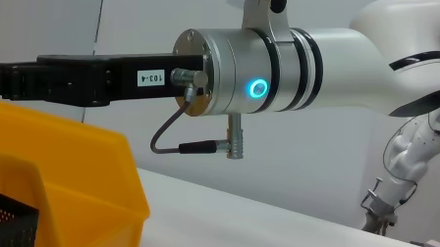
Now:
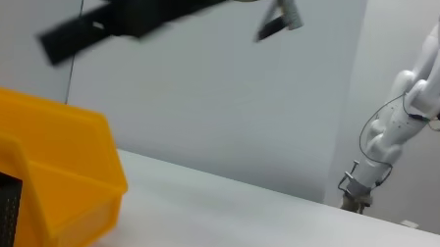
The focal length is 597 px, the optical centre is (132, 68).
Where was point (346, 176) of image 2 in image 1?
[369, 194]
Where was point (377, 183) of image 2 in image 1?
[401, 202]
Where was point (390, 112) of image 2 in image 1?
[414, 127]
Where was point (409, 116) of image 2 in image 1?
[434, 132]
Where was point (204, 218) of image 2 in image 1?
[229, 243]
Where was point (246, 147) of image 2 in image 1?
[270, 167]
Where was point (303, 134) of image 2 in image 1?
[332, 154]
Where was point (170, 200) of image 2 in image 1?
[192, 223]
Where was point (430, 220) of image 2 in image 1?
out of view
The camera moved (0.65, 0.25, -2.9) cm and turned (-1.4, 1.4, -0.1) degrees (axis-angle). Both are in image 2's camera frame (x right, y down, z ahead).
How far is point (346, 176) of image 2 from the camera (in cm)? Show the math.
Same point in image 1: (369, 194)
Lens distortion: small
Corrected for the turn = (369, 194) rotated by (1.4, -1.4, 0.1) degrees = (351, 178)
Parallax in x = 351 - 346 = 5 px, too small to triangulate
Depth by eye ≈ 215.2 cm
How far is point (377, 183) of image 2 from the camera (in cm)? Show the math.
Same point in image 1: (401, 202)
Lens distortion: small
Corrected for the turn = (401, 202) rotated by (1.4, -1.4, 0.1) degrees = (382, 186)
Parallax in x = 382 - 377 = 5 px, too small to triangulate
Depth by eye ≈ 205.5 cm
